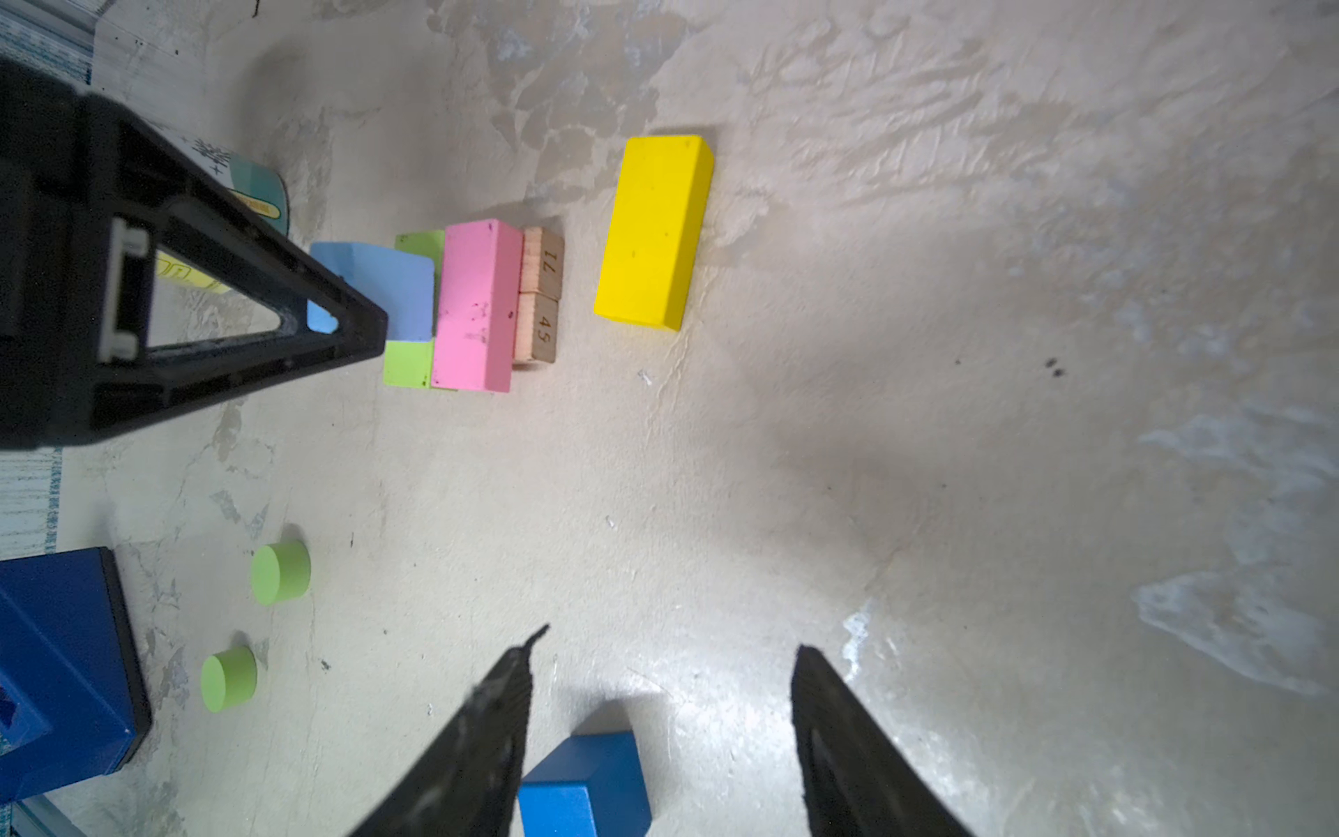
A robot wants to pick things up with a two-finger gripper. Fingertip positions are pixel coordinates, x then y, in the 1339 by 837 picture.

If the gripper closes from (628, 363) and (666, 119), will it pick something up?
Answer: Yes

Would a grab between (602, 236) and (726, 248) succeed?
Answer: Yes

